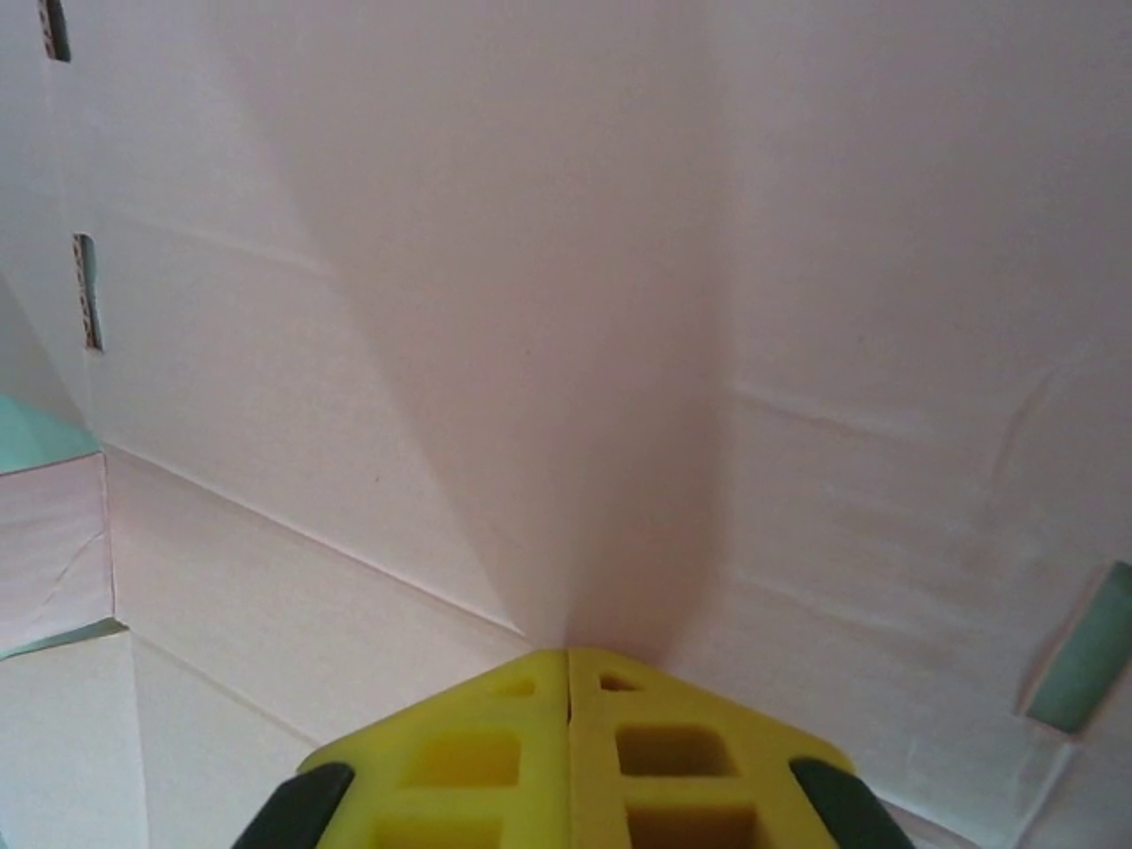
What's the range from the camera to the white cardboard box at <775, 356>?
7.2 centimeters.

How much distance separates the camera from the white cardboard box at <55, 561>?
13.2 centimeters.

